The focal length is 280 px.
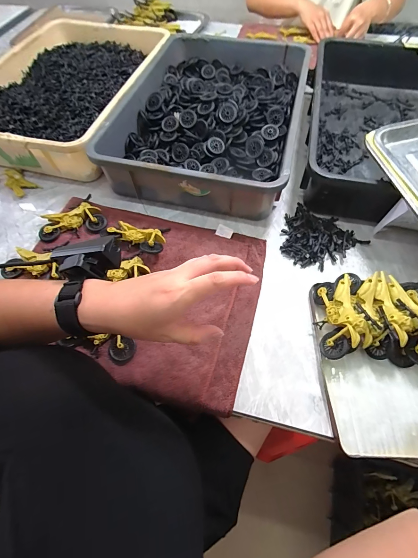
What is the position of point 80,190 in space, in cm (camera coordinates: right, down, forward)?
(-26.5, -18.2, 57.3)

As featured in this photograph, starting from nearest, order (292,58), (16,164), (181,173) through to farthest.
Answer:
1. (181,173)
2. (16,164)
3. (292,58)

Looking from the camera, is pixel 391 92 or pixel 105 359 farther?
pixel 391 92

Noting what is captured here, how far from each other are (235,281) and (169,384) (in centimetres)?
20.6

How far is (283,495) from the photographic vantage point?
0.923 m

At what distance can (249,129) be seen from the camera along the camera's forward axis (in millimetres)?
608

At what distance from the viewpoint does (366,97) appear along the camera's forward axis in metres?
0.723

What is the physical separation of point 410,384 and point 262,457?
71.4 cm

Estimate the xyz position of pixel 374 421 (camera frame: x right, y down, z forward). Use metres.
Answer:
(0.211, 0.181, 0.354)

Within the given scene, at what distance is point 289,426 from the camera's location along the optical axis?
359 mm

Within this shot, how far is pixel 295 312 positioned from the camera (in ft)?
1.432

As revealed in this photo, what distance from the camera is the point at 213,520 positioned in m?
0.427

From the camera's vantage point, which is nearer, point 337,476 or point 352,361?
point 352,361

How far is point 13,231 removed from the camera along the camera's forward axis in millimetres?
525

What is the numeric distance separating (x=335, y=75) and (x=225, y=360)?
80.1cm

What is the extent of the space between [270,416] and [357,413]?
4.43 inches

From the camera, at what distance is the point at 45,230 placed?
19.88 inches

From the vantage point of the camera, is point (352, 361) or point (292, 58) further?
point (292, 58)

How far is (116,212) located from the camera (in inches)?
21.17

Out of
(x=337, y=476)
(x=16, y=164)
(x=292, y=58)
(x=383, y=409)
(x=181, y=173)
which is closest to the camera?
(x=383, y=409)

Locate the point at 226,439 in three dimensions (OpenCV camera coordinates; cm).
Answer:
(2.8, 25.0, 43.5)

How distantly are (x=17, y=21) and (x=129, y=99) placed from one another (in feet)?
2.753

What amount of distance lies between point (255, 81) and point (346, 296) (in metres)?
0.638
